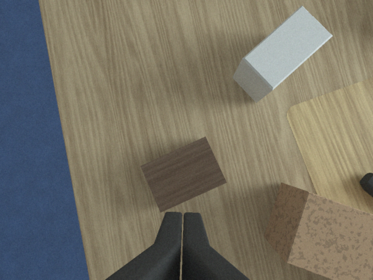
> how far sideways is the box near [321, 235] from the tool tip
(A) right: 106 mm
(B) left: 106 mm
A
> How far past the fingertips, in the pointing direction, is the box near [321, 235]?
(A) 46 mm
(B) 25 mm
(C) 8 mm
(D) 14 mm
A
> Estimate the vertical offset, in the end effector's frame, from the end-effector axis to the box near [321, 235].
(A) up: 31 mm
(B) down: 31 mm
B
